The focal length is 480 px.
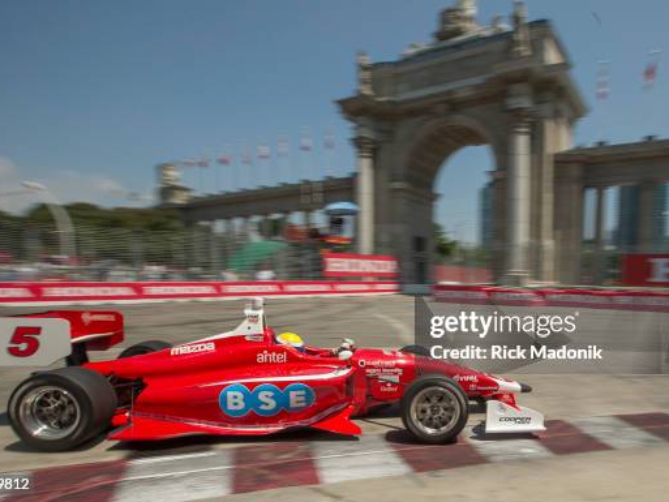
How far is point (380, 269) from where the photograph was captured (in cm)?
2704

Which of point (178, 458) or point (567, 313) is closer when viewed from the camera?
point (178, 458)

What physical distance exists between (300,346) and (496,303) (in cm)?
890

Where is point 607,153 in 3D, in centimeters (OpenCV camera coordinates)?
(1356, -486, 2345)

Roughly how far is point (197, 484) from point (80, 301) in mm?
13670

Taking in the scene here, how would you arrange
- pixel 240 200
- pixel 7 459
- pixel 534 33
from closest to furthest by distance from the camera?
pixel 7 459 < pixel 534 33 < pixel 240 200

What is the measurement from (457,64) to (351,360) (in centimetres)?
2576

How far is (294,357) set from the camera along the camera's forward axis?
4535 mm

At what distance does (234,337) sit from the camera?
4.59m

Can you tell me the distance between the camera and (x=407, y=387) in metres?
4.30

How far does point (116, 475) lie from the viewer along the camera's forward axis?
369cm

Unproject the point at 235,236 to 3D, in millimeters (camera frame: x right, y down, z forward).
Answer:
(-4686, -676, 22652)

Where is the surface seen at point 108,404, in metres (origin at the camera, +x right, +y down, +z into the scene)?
(-1.97, 1.35, 4.20)

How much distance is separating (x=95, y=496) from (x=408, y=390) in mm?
2540

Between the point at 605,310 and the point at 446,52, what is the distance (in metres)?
22.5

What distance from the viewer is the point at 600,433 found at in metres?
4.52

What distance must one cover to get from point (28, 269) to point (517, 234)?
20.3 metres

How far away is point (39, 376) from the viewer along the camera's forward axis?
4.14 m

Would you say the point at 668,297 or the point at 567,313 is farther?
the point at 668,297

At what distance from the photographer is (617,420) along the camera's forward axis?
4935 mm

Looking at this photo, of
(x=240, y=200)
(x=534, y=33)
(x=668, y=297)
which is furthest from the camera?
(x=240, y=200)

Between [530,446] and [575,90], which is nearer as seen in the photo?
[530,446]

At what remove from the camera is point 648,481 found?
3485 millimetres
